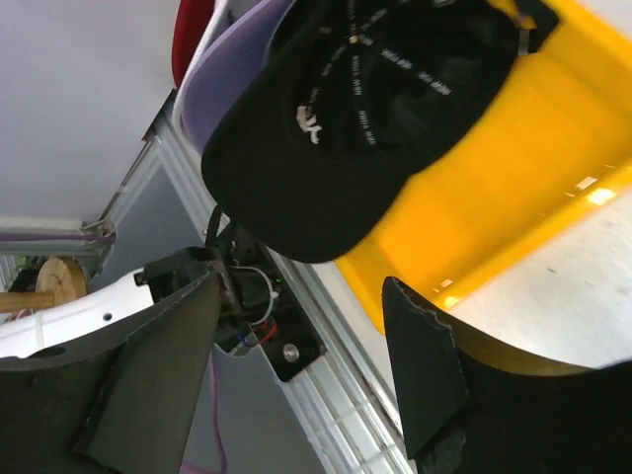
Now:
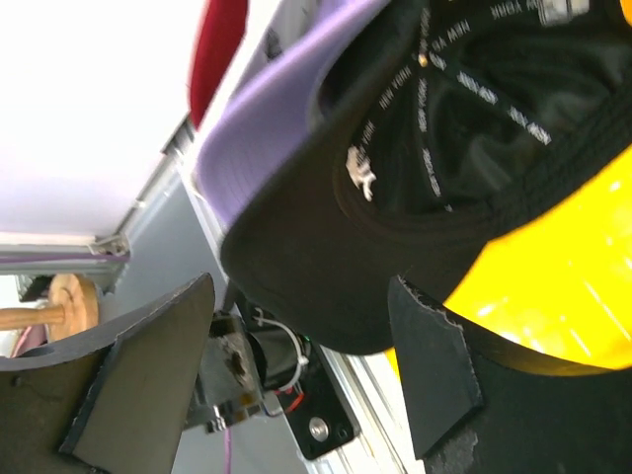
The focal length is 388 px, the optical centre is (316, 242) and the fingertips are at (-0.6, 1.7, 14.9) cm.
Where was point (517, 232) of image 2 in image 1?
[431, 165]
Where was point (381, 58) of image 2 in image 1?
[307, 22]
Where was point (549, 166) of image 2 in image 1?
[451, 113]
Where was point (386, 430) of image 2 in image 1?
[347, 346]
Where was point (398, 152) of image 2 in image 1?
[339, 110]
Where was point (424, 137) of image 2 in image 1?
[360, 101]
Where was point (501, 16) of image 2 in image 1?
[407, 2]
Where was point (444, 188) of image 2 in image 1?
[378, 139]
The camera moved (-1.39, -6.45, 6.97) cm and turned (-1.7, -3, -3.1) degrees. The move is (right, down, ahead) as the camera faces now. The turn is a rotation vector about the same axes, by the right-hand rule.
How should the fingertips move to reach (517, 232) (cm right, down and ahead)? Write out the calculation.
In image 1: (431, 165)
Lens distortion: small
With the camera's turn undone = (431, 165) rotated by (1.7, 3, 3.1) degrees = (459, 159)
Shift in y = 159 − 232 = -73 px
Pixels from centre = 159 − 242 = -83 px
Depth = (focal length × move down − pixels from centre × move ahead) / shift = (388 × (-6.45) − (-83) × 6.97) / (-73) = (-2502.6 − (-578.51)) / (-73) = -1924.09 / (-73) = 26.4 cm
Right of the camera ≈ 13.9 cm
Down from the camera ≈ -0.7 cm
From the fingertips = (right, down, depth) − fingertips = (13.9, -0.7, 26.4) − (-0.6, 1.7, 14.9) = (14.5, -2.4, 11.5) cm
Would closing now pinch that exact spot? no
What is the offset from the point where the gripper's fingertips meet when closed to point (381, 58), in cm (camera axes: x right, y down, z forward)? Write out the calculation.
In image 1: (307, 22)
Lens distortion: small
With the camera's turn undone = (307, 22) rotated by (1.7, 3, 3.1) degrees = (340, 7)
Shift in y = 7 − 58 = -51 px
Pixels from centre = 7 − 242 = -235 px
Depth = (focal length × move down − pixels from centre × move ahead) / shift = (388 × (-6.45) − (-235) × 6.97) / (-51) = (-2502.6 − (-1637.95)) / (-51) = -864.65 / (-51) = 17.0 cm
Right of the camera = (x − centre x) × depth / focal length = (381 − 316) × 17.0 / 388 = 2.8 cm
Down from the camera = (y − centre y) × depth / focal length = (58 − 242) × 17.0 / 388 = -8.1 cm
From the fingertips = (right, down, depth) − fingertips = (2.8, -8.1, 17.0) − (-0.6, 1.7, 14.9) = (3.4, -9.8, 2.1) cm
Would closing now pinch that exact spot? no
